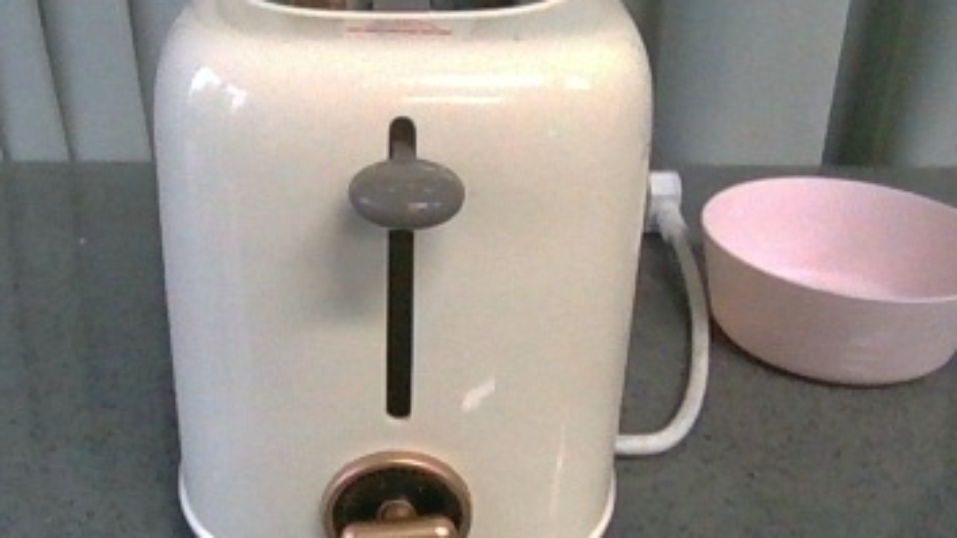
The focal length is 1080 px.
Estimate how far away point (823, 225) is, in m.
0.487
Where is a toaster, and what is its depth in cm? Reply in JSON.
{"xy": [404, 179], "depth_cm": 22.0}
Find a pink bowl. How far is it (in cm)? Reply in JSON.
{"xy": [871, 252], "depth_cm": 47.9}
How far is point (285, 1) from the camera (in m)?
0.301
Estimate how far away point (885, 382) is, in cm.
41.3
